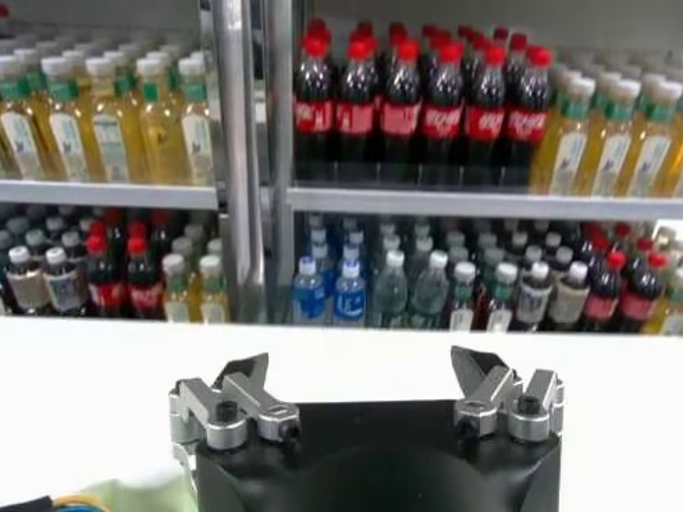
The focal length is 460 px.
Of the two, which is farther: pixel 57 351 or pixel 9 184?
pixel 9 184

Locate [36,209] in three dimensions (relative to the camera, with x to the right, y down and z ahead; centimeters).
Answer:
(-67.6, -10.3, 103.2)

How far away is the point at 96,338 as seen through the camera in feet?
1.07

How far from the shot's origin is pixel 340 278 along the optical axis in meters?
0.89

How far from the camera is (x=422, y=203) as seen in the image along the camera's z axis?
78.4 cm

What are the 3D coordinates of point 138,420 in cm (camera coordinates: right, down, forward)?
(-11.8, 9.6, 26.7)

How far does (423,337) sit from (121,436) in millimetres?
206

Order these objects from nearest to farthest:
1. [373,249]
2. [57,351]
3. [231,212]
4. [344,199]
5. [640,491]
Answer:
[640,491]
[57,351]
[231,212]
[344,199]
[373,249]

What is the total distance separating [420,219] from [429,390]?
0.73m

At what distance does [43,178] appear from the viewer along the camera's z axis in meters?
0.79

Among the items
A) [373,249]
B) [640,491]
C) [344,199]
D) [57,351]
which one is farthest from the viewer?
[373,249]

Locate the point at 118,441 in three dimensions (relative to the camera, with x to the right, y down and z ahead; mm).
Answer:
(-122, 102, 254)

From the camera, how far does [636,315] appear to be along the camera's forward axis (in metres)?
0.87

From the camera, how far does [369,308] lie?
0.91 metres

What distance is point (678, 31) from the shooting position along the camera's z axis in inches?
39.44

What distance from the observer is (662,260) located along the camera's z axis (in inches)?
32.76

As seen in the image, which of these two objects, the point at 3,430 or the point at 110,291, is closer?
the point at 3,430

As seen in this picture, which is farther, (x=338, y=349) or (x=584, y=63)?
(x=584, y=63)

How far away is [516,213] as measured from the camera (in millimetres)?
793

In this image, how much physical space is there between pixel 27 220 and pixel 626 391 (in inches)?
43.94

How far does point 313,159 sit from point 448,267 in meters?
0.34

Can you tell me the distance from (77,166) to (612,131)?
89.5 centimetres

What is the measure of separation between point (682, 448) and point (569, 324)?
685 millimetres
